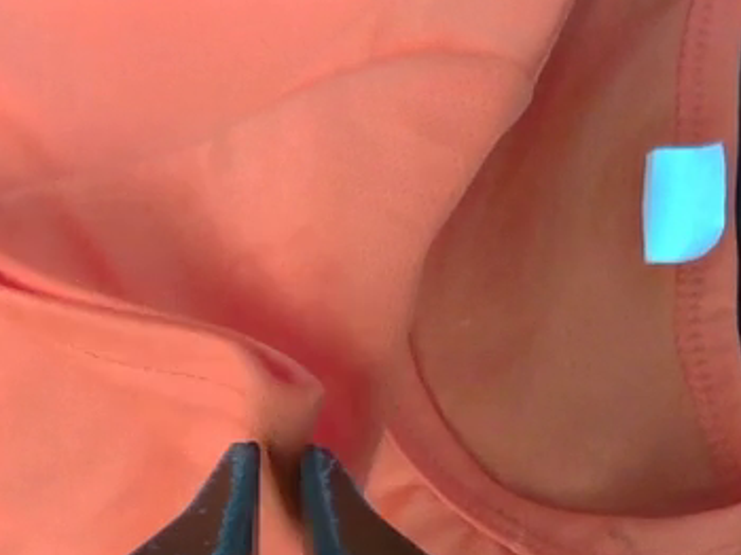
Q: Which one is farther, camera-wise: the orange t-shirt at 41,174 or the small white label at 687,178?
A: Of the pair the orange t-shirt at 41,174 and the small white label at 687,178, the one farther out is the orange t-shirt.
Q: I'm curious how long the small white label at 687,178 is.
A: Physically, the small white label at 687,178 is about 1.0 in in length.
Q: need distance the orange t-shirt at 41,174 to the small white label at 687,178
A: The estimated distance from the small white label at 687,178 to the orange t-shirt at 41,174 is 6.7 in.
